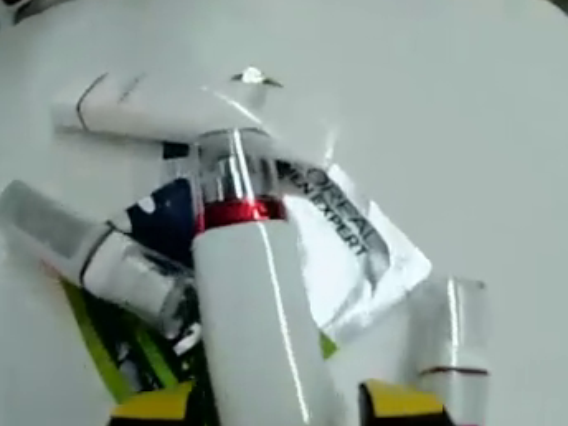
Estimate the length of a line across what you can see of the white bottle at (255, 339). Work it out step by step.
True size ≈ 3.9 cm
Opposite edges: (207, 349), (317, 328)
Apparent size = √((317 - 207)² + (349 - 328)²) = 112 px
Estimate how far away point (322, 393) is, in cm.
10.5
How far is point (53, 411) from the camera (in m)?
0.12
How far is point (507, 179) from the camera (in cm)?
20.0
